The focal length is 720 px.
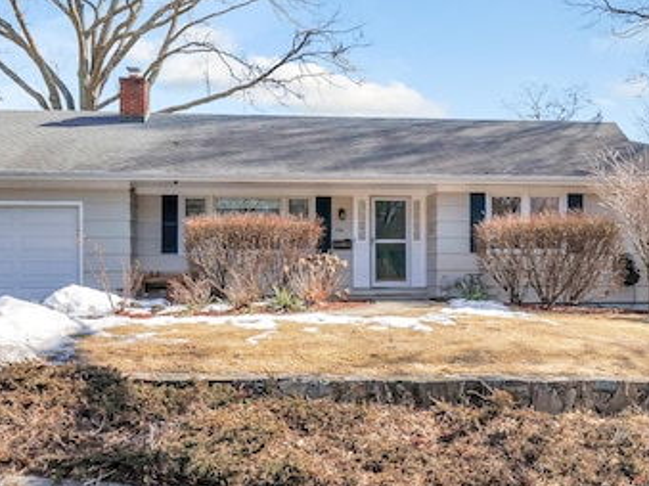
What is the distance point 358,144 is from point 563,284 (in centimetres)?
533

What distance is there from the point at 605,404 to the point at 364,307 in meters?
5.14

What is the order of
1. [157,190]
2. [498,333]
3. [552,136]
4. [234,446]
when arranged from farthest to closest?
[552,136]
[157,190]
[498,333]
[234,446]

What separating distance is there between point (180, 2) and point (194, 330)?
1952 centimetres

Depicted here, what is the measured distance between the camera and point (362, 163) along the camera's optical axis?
13.9 m

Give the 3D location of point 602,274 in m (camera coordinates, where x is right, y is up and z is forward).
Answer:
(4.59, -0.51, 12.16)

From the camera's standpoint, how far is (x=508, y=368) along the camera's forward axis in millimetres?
6389

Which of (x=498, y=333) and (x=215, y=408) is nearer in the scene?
(x=215, y=408)

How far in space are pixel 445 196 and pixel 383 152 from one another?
1.70 m

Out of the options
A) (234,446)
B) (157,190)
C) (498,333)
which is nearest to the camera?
(234,446)

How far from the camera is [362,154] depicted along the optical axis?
14546 mm

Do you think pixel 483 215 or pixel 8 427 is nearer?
pixel 8 427

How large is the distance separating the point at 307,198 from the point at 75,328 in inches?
266

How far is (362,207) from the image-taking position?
14202mm

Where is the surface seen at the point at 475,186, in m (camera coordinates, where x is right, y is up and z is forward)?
(2.86, 1.08, 13.72)

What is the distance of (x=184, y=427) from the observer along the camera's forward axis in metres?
5.04

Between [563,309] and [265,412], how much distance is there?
25.8 ft

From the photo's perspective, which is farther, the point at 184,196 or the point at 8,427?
the point at 184,196

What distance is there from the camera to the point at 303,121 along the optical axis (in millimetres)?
16887

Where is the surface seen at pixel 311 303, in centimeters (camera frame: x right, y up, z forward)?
(-21, -90, 1083)

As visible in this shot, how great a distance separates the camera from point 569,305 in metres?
12.2

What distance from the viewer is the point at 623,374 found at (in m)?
6.38

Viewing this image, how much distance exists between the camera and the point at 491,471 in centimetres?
482
